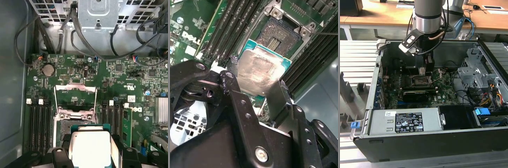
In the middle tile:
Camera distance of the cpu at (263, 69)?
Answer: Around 14.3 cm.
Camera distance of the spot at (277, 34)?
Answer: Around 21.3 cm.
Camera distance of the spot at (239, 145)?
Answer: Around 6.5 cm.
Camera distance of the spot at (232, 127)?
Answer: Around 7.5 cm.
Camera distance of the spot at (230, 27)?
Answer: Around 20.4 cm.
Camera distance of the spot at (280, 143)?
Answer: Around 8.4 cm.
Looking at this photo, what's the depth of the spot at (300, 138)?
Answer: Around 8.5 cm.
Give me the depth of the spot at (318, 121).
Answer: Around 11.6 cm.
